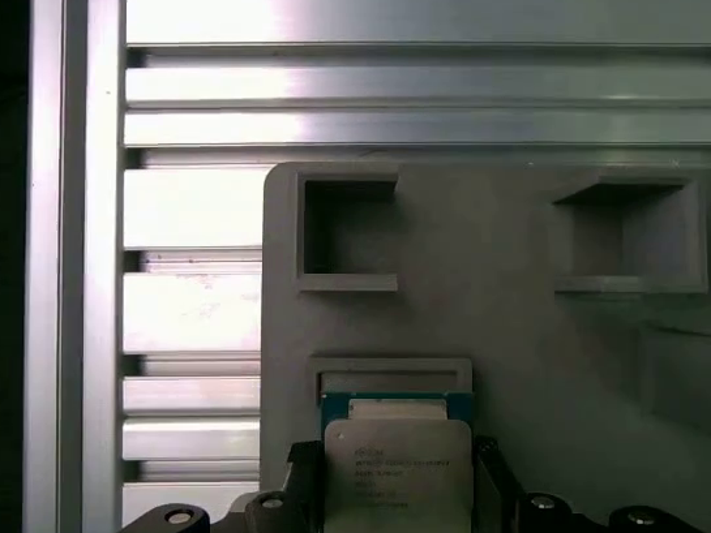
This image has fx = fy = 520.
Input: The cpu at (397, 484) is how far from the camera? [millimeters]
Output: It's about 146 millimeters away.
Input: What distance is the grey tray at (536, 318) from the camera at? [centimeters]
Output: Looks like 19.1 centimeters.
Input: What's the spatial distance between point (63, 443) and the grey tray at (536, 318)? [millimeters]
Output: I get 184 millimeters.
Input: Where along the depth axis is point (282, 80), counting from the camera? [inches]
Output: Looks like 7.9 inches.
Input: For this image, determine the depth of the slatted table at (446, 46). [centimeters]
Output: Its depth is about 20.1 centimeters.
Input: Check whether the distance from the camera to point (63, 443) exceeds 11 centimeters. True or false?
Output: true
